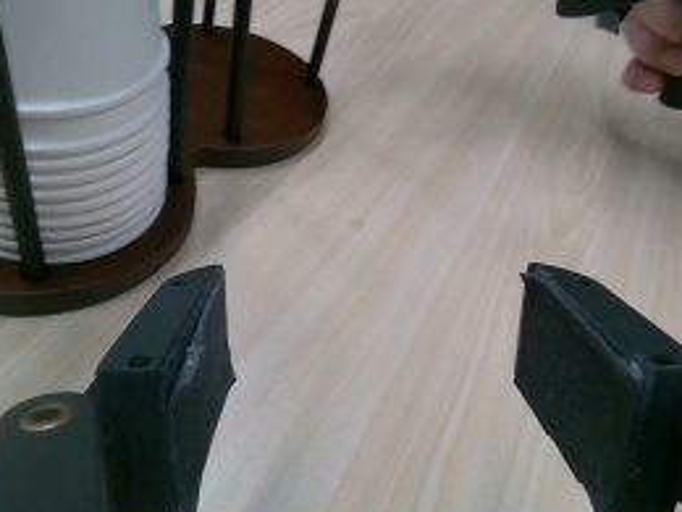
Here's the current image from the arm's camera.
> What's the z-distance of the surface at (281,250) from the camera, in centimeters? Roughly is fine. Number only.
22
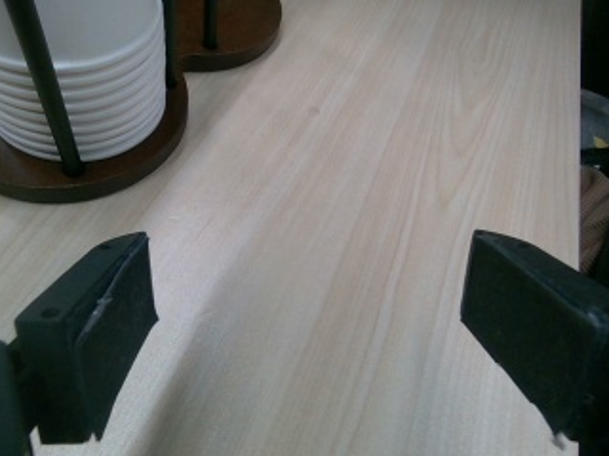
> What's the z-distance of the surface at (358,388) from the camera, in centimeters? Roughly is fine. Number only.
15
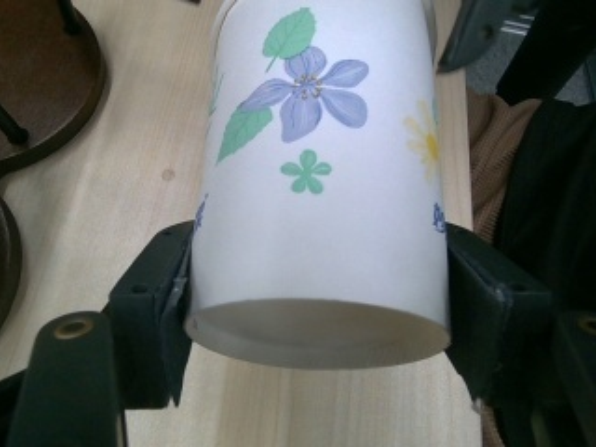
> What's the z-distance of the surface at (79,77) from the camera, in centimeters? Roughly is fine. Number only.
18
